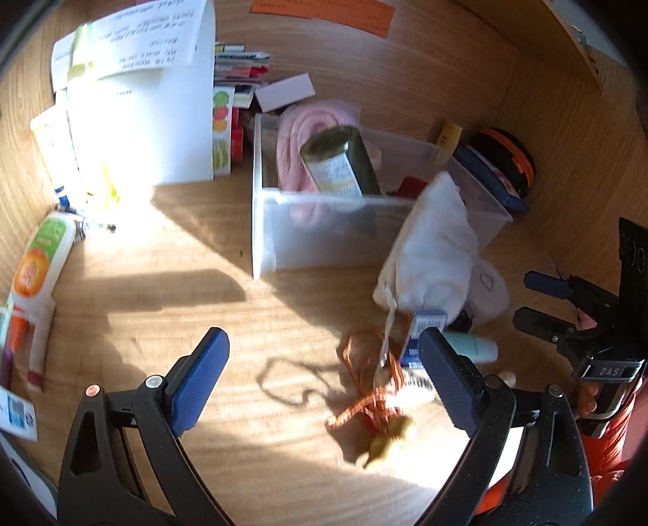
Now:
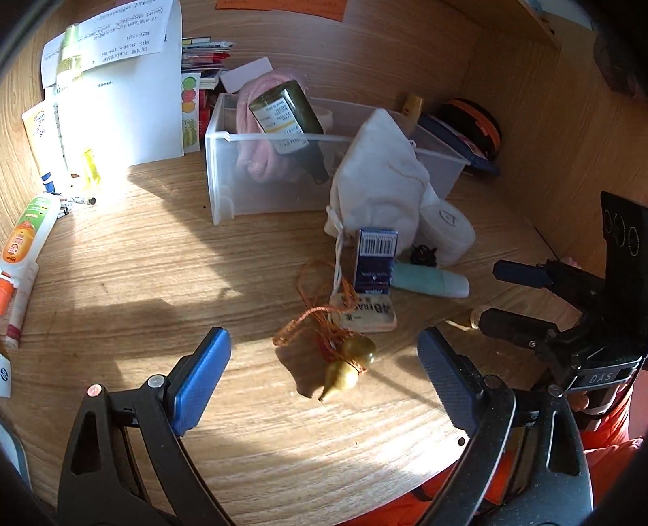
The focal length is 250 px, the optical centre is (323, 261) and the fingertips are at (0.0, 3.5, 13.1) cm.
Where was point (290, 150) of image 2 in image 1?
[345, 210]
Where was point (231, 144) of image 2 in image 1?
[282, 206]
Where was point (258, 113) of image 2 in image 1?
[313, 166]
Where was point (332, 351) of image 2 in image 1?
[379, 429]
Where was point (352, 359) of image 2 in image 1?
[395, 435]
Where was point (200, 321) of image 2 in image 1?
[248, 391]
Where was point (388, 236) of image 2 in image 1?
[438, 317]
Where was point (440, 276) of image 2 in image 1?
[474, 344]
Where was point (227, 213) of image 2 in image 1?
[268, 266]
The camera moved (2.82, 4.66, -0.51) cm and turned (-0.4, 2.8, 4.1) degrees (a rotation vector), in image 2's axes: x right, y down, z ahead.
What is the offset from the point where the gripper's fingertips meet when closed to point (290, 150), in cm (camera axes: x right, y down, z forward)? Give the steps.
In image 1: (345, 210)
Lens distortion: too large to triangulate
Depth ≈ 16.6 cm
Right of the camera ≈ -2.3 cm
Down from the camera ≈ -8.0 cm
From the fingertips = (right, down, depth) - fingertips = (-2.3, -8.0, 16.6) - (0.0, 3.5, 13.1) = (-2.3, -11.5, 3.5) cm
Between the fingers? no
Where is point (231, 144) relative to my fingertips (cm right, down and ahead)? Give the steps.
In image 1: (282, 206)
Lens distortion: too large to triangulate
Depth ≈ 14.7 cm
Right of the camera ≈ -6.2 cm
Down from the camera ≈ -7.9 cm
From the fingertips = (right, down, depth) - fingertips = (-6.2, -7.9, 14.7) - (0.0, 3.5, 13.1) = (-6.2, -11.4, 1.6) cm
Between the fingers? no
